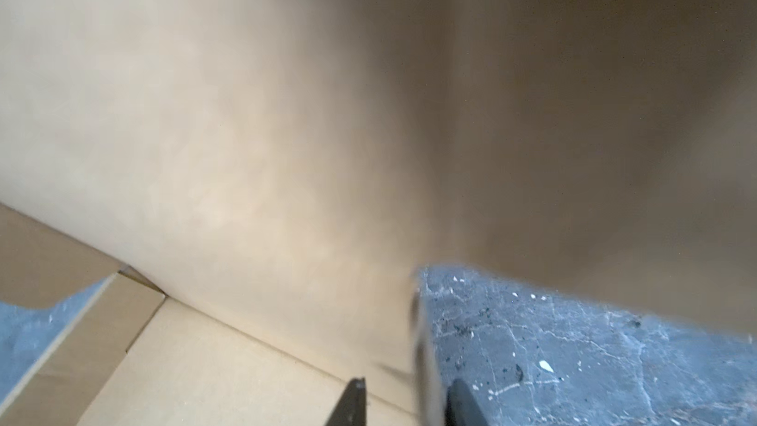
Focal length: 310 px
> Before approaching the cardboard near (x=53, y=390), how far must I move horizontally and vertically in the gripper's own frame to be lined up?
Left by 0.247 m, down by 0.109 m
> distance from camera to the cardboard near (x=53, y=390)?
Roughly 0.214 m
